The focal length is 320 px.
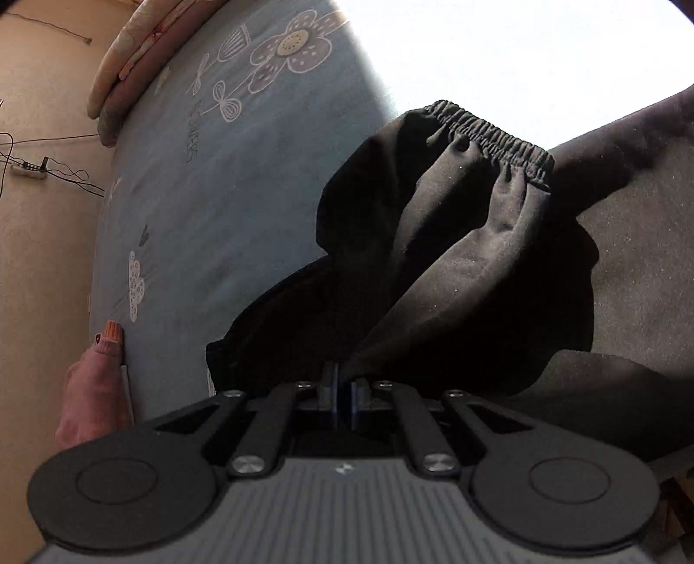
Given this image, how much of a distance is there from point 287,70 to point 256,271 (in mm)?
261

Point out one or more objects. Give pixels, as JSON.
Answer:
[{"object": "elastic waistband", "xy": [490, 135]}, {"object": "black trousers", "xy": [434, 260]}]

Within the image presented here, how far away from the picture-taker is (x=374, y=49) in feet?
0.89

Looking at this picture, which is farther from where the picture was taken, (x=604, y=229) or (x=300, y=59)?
(x=300, y=59)

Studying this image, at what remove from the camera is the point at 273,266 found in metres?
0.30

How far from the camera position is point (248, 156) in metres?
0.34

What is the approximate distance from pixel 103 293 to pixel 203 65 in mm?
539

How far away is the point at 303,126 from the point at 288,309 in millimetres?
190

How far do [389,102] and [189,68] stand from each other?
0.57 m

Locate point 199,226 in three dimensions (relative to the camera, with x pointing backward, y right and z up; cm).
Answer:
(-37.9, -18.3, 8.3)

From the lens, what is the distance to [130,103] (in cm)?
74.0

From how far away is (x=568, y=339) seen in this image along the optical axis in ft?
0.50

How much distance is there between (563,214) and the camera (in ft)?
0.52

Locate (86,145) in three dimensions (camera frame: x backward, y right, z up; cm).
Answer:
(-111.5, -129.3, 73.6)

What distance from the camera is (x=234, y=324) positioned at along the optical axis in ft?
0.97

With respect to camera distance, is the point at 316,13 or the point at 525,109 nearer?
the point at 525,109

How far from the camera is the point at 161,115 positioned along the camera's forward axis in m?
0.56

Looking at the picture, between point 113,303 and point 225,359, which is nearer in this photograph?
point 225,359
